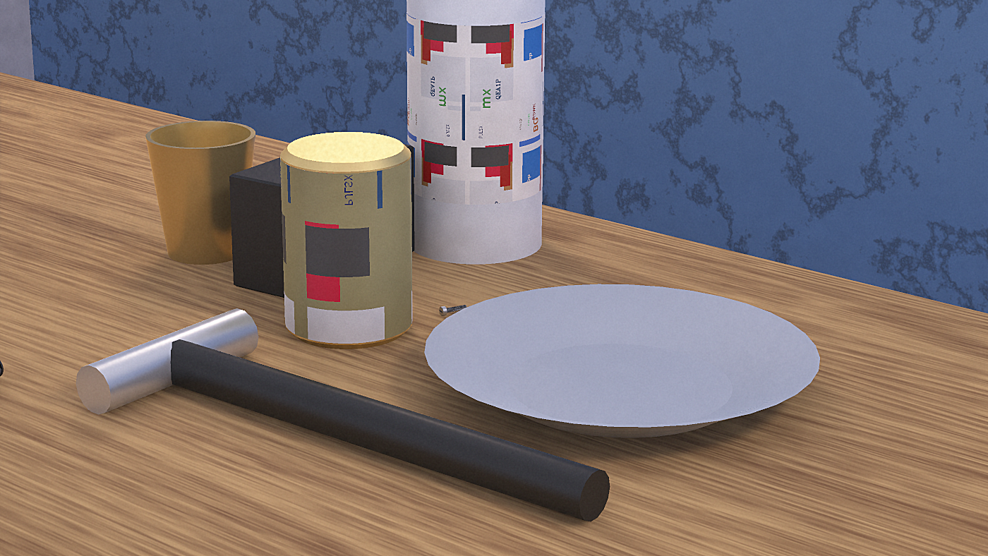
Looking at this photo, what's the depth of the plate at pixel 622,358 in metres? Return JSON.
Answer: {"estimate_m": 1.110}
How far does the bolt at pixel 449,310 lie from the point of view of this shot in metres? Return JSON.
Answer: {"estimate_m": 1.185}
Taking depth into account, what's the distance between the bolt at pixel 449,310 and the plate at pixel 622,358 in metres? Return JSON.
Answer: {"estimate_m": 0.126}
Please determine whether the point at 722,165 is closer to the camera than the can at pixel 347,239. Return JSON.
Answer: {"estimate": false}
Give me the depth of the point at 435,78. (in metres) Return JSON.
Answer: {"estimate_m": 1.243}
the point at 443,349 further from lens than the cup at pixel 198,185
Return JSON.
Answer: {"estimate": false}
